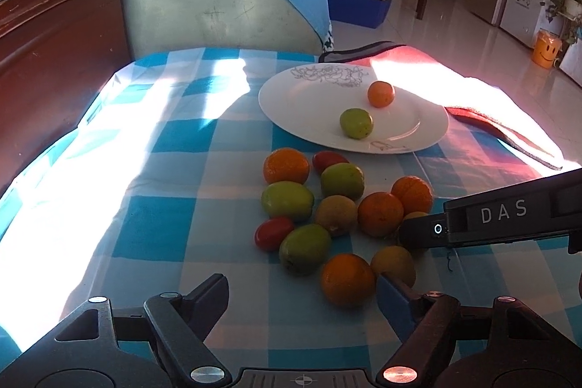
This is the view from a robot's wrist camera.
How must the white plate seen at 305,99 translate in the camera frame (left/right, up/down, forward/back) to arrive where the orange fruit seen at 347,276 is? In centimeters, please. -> Right 2.3 centimeters, then down 15.2 centimeters, then back 17.4 centimeters
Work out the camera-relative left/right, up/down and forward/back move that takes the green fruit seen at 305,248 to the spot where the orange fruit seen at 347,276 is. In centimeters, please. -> Right 2.3 centimeters, then down 1.3 centimeters, then back 1.5 centimeters
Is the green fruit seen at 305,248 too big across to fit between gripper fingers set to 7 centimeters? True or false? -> False
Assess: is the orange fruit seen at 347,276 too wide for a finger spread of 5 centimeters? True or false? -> False
